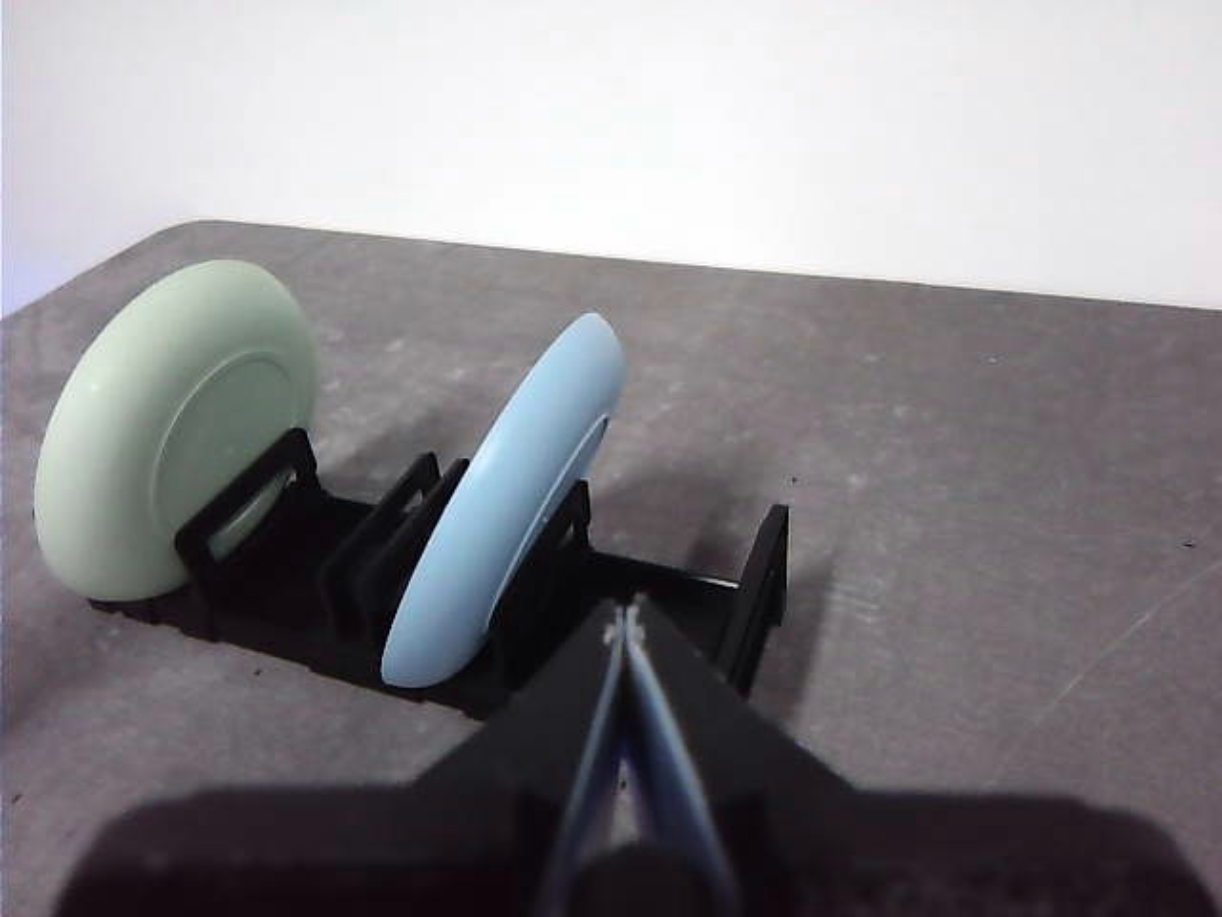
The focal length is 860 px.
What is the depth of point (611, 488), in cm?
57.7
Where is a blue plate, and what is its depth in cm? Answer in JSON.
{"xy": [541, 444], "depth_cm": 33.5}
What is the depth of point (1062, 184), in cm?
68.0
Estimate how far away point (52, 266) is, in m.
1.152
